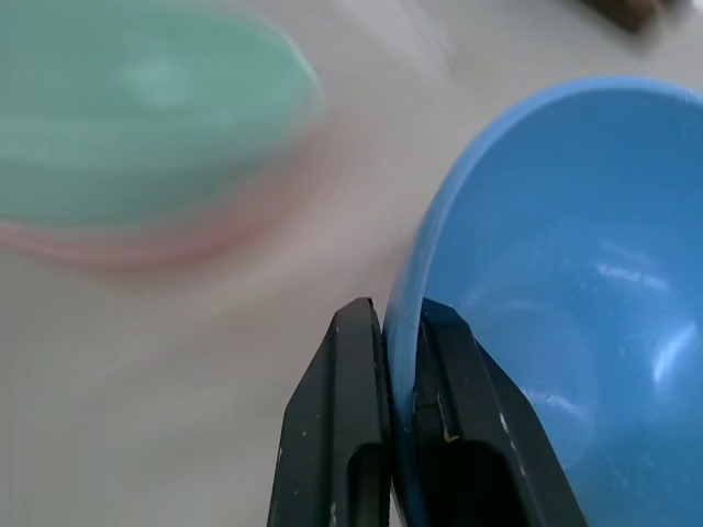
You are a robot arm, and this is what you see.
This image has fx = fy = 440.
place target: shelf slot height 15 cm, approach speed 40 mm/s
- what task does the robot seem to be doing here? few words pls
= picking up or stacking bowls
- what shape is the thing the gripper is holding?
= It's a rounded, hollow bowl shape with a curved rim.
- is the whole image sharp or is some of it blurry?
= The left side and background are blurry, while the gripper and the rim it holds are sharper.
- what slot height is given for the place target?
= The slot height for the place target is 15 cm.
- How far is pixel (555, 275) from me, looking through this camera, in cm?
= 13.6
